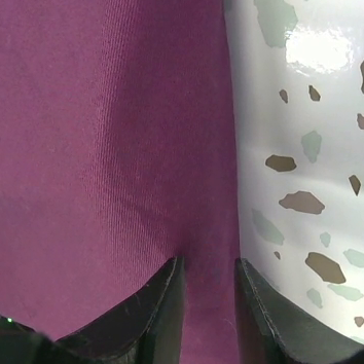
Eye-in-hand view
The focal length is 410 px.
Determine the left-right offset of the cloth seen at (49, 118) from the fingertips.
0.055 m to the left
How far in front of the tool tip does the cloth seen at (49, 118) sit along the approach axis, ignoring sideways offset?
0.035 m
